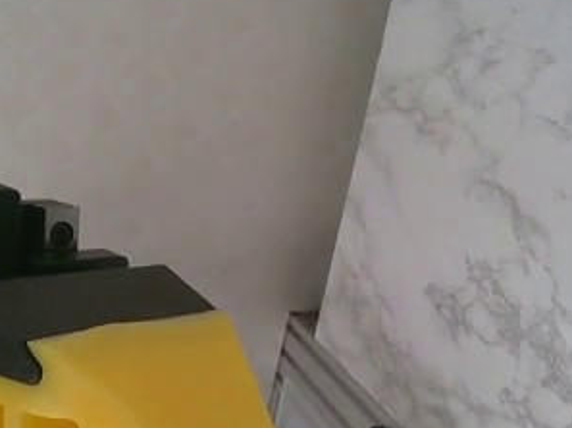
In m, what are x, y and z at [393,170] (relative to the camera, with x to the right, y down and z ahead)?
(0.091, -0.035, 0.664)

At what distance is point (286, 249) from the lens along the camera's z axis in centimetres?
79.8

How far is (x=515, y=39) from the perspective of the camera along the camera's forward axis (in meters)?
0.54

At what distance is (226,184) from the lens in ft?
2.47

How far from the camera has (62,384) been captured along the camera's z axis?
0.09m

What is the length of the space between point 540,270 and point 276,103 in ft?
1.13

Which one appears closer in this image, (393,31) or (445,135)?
(445,135)

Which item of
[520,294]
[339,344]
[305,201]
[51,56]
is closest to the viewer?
[520,294]

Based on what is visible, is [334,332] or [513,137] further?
[334,332]

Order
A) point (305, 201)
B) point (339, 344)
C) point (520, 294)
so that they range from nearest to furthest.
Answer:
point (520, 294) → point (339, 344) → point (305, 201)

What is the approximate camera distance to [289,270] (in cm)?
80.6

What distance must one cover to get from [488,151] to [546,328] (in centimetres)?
13.8

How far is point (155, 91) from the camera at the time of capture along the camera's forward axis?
2.301 ft

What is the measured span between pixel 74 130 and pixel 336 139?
260 mm

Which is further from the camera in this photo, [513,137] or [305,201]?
[305,201]

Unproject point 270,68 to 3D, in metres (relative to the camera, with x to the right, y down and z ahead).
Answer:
(-0.016, -0.135, 0.741)

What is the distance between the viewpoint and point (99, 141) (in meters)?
0.69

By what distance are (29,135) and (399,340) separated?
0.36 m

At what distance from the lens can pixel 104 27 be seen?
26.38 inches

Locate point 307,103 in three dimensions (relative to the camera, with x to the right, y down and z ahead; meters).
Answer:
(0.019, -0.106, 0.764)

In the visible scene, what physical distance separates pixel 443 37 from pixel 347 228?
7.65 inches

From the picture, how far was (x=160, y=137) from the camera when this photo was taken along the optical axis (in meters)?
0.71

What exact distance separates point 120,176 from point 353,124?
24.2 cm
